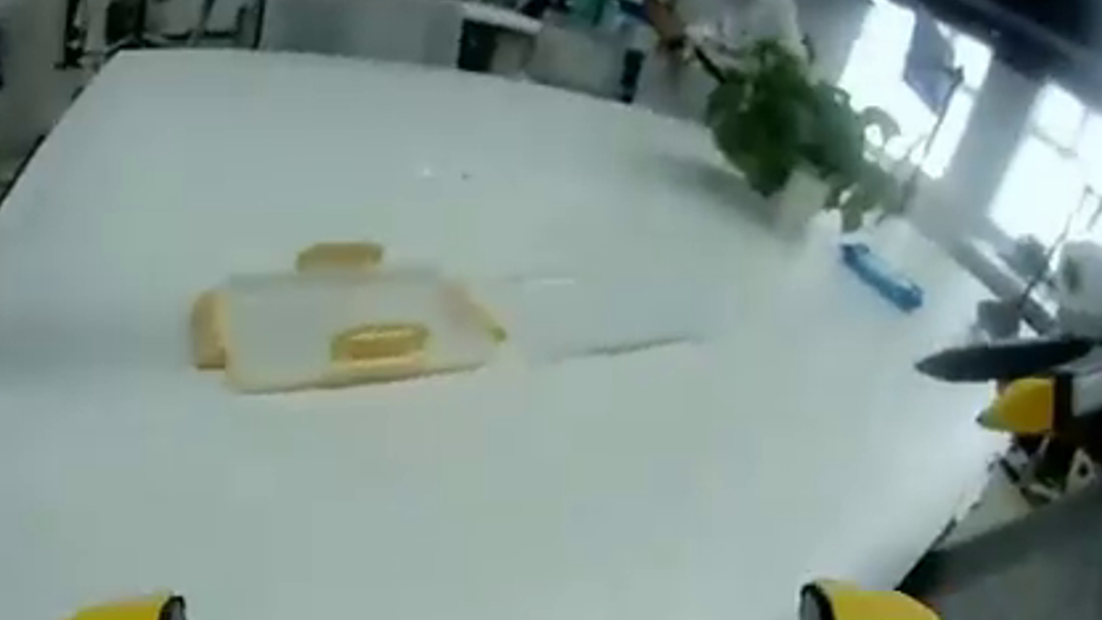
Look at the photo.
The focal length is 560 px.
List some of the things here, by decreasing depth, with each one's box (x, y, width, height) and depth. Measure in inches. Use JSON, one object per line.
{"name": "gray office chair", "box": [527, 21, 98, 77], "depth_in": 102.7}
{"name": "computer monitor", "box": [903, 13, 59, 104], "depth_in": 64.5}
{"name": "blue marker", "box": [840, 241, 85, 72], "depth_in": 30.1}
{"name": "green potted plant", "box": [707, 40, 194, 191], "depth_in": 29.2}
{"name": "clear plastic container", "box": [474, 268, 252, 95], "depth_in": 18.0}
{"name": "clear plastic container", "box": [215, 268, 288, 124], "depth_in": 13.2}

